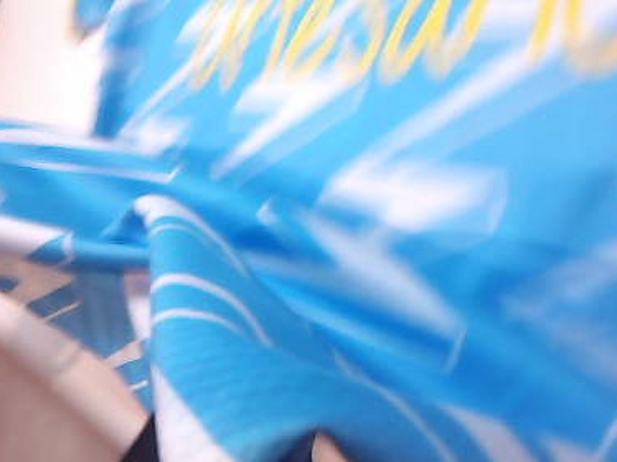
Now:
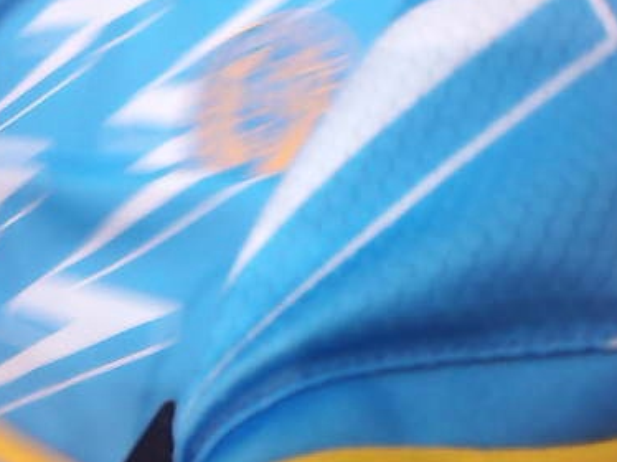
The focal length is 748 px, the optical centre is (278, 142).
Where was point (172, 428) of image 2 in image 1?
on the gripper
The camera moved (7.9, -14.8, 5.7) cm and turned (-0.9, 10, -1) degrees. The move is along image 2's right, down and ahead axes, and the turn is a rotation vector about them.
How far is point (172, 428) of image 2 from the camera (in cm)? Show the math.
Match in image 1: it moves with the camera, so can't triangulate
Depth ≈ 9.0 cm
